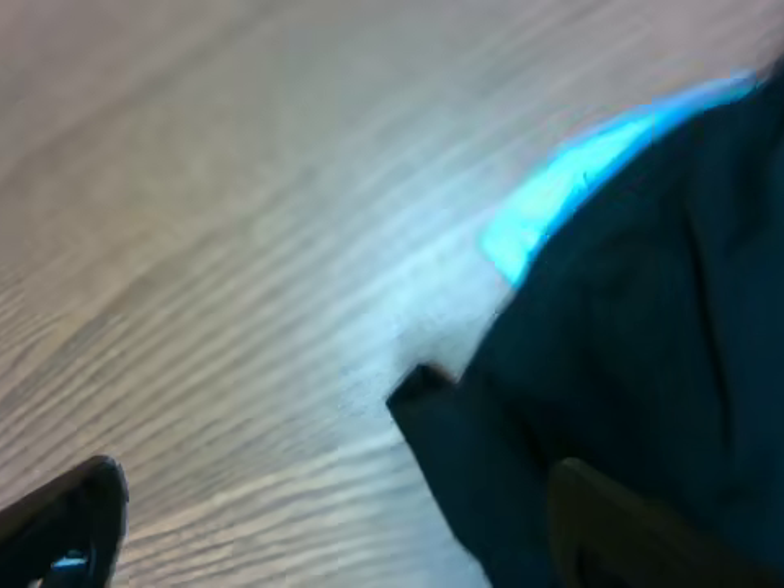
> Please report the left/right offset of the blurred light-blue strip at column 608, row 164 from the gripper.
Roughly 0.103 m to the right for the blurred light-blue strip at column 608, row 164.
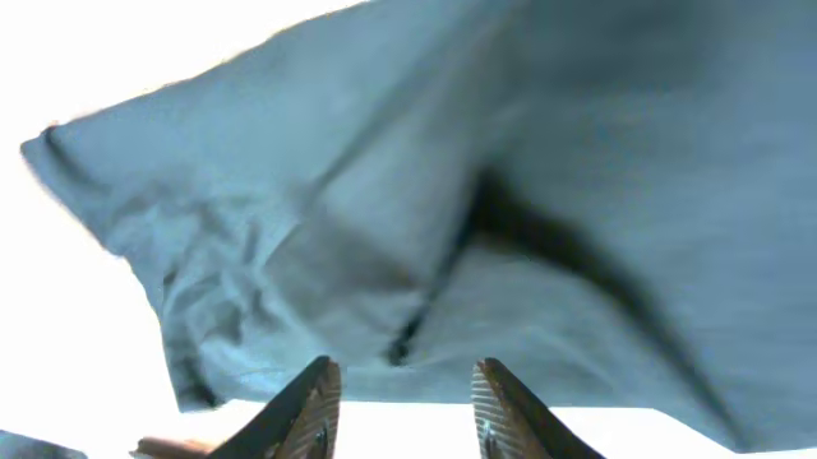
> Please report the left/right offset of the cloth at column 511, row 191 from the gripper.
Roughly 0.045 m to the right for the cloth at column 511, row 191.
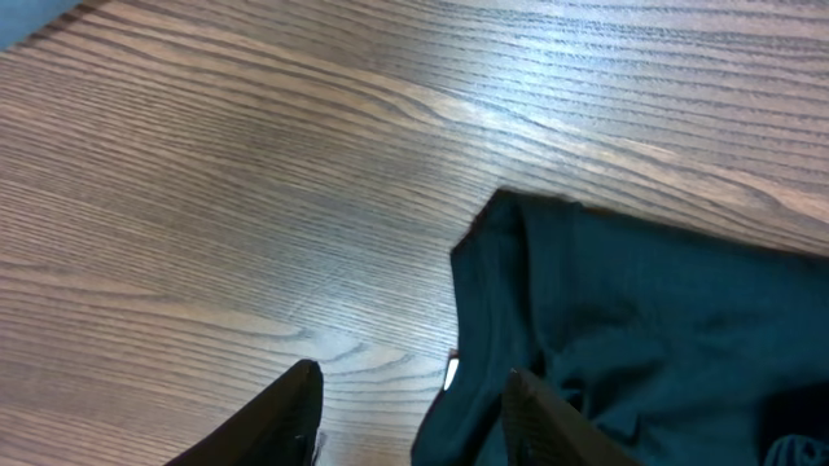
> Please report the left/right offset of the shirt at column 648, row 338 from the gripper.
Roughly 0.146 m to the right for the shirt at column 648, row 338.
